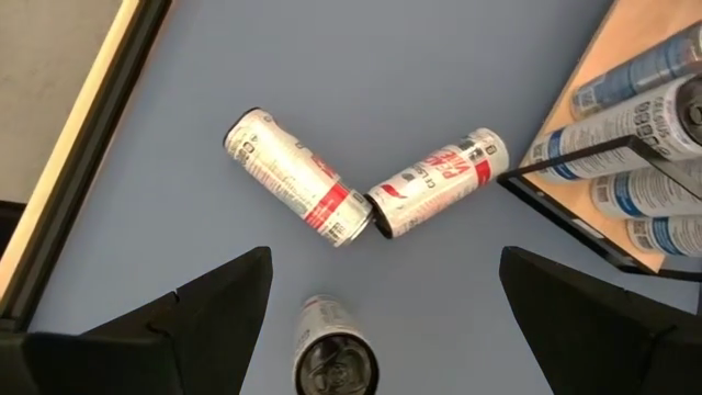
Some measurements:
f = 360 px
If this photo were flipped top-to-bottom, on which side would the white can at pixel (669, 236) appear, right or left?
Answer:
Right.
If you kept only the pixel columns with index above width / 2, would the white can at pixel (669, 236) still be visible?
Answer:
Yes.
